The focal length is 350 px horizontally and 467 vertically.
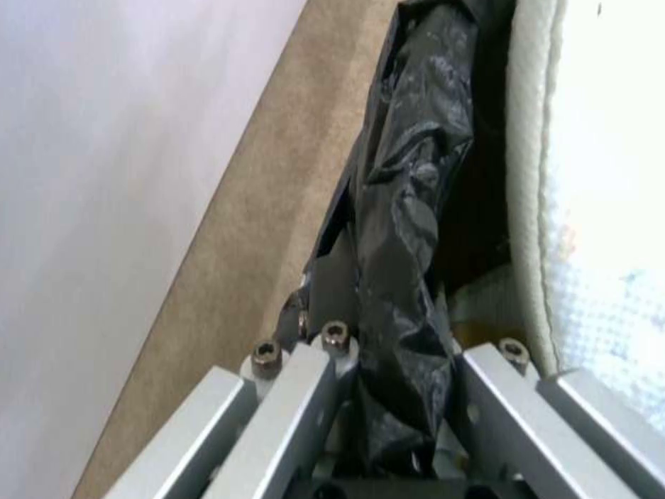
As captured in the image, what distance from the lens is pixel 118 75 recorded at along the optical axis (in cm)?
28.3

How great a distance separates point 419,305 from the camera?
8.7 centimetres

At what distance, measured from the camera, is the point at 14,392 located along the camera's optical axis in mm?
271

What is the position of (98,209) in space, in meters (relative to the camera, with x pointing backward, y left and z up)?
(-0.303, 0.205, 0.027)

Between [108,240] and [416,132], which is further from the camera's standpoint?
[108,240]

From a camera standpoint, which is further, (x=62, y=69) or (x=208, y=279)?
(x=208, y=279)

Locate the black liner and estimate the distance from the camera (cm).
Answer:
(404,231), 9.1 cm

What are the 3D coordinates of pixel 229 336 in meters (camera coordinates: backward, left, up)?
(-0.489, 0.144, -0.092)

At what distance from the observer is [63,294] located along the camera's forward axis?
0.292 meters

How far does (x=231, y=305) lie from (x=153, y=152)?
0.669 feet

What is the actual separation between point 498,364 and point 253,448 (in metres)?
0.059

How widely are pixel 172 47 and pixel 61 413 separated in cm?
28.8

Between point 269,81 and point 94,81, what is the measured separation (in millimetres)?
458

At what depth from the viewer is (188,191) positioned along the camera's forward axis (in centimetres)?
46.1

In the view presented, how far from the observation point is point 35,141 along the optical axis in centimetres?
22.8

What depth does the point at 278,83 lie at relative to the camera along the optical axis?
0.693 meters

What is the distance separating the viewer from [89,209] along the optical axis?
0.964ft

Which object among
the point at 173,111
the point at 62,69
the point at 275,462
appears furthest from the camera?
the point at 173,111
